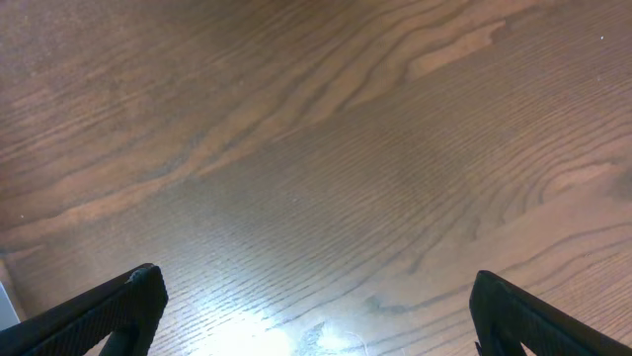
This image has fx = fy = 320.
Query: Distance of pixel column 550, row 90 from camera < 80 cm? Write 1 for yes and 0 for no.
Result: 1
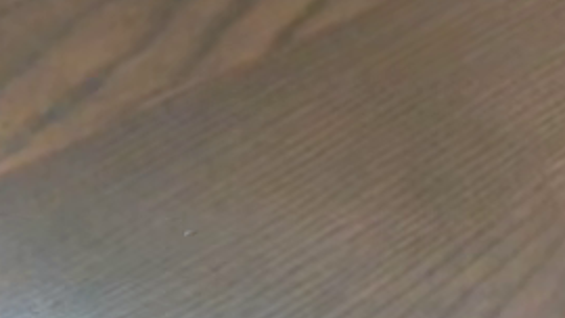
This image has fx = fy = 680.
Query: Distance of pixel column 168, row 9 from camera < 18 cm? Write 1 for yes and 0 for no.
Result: 0
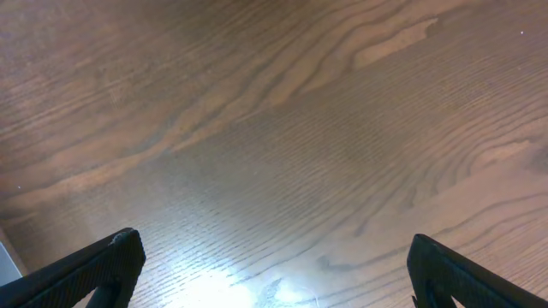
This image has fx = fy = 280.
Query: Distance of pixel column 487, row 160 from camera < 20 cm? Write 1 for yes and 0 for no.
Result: 0
